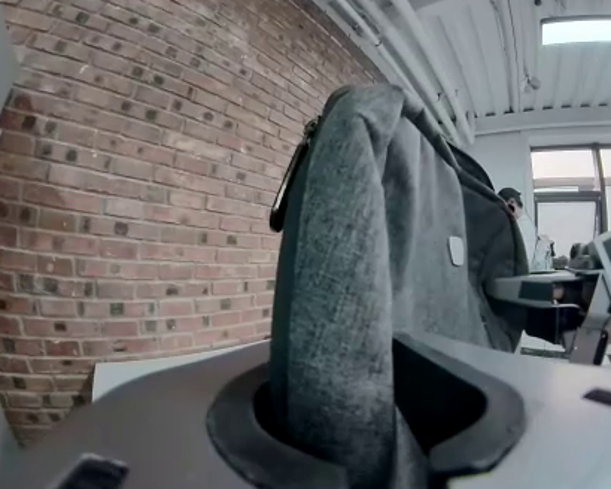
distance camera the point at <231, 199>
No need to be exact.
The camera sees the point at <231, 199> at a depth of 83 cm.
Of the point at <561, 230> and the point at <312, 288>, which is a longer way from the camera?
Of the two, the point at <561, 230> and the point at <312, 288>, the farther is the point at <561, 230>.
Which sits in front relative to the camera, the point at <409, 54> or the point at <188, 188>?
Of the point at <409, 54> and the point at <188, 188>, the one in front from the camera's view is the point at <188, 188>.
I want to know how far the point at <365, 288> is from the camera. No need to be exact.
The camera depth at the point at <365, 288> is 8 cm.
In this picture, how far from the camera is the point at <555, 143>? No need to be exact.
The point at <555, 143> has a depth from the camera of 152 cm.
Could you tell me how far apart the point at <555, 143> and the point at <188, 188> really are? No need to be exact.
The estimated distance from the point at <188, 188> to the point at <555, 143> is 366 cm.
